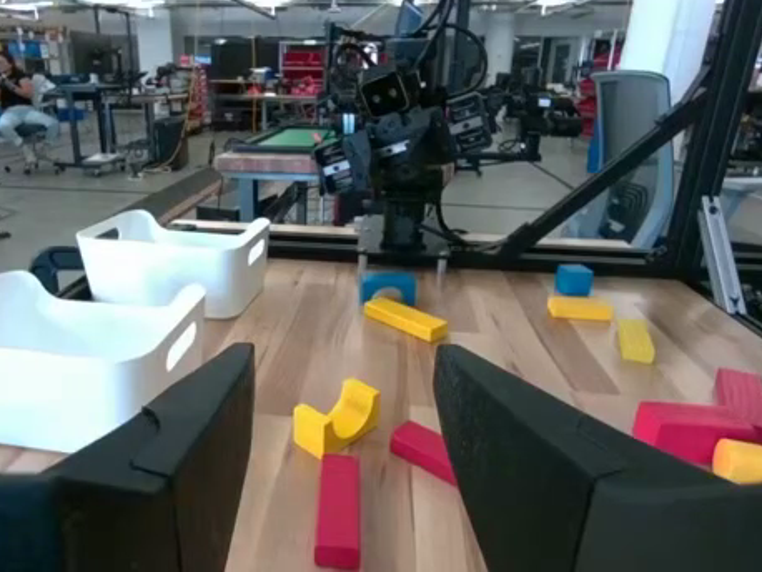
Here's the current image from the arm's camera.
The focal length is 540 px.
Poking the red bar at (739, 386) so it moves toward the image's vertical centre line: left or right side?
right
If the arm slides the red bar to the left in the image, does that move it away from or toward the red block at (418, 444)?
toward
